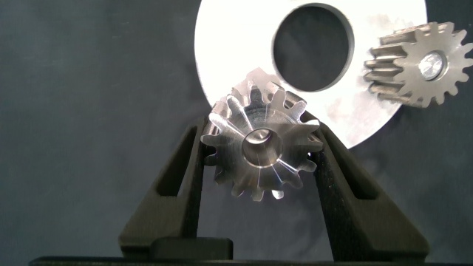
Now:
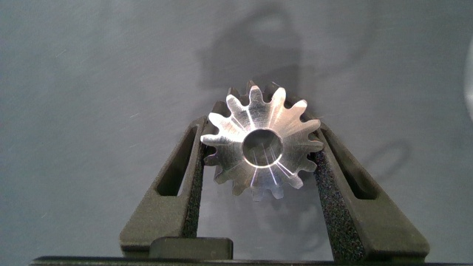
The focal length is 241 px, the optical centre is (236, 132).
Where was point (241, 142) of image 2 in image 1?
moved
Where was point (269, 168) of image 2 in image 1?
moved
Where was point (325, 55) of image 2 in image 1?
[84, 131]
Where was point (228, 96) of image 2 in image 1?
moved
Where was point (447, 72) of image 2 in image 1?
[197, 108]
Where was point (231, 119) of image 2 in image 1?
moved
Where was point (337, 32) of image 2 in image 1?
[84, 111]
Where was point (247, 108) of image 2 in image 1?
moved
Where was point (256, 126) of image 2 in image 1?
moved
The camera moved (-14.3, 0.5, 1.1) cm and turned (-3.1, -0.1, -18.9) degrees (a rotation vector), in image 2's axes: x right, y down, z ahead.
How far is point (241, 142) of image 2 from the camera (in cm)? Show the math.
Same point in image 1: it moved, so can't triangulate
Estimated depth ≈ 9.7 cm
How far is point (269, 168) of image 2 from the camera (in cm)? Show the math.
Same point in image 1: it moved, so can't triangulate
Estimated depth ≈ 9.9 cm
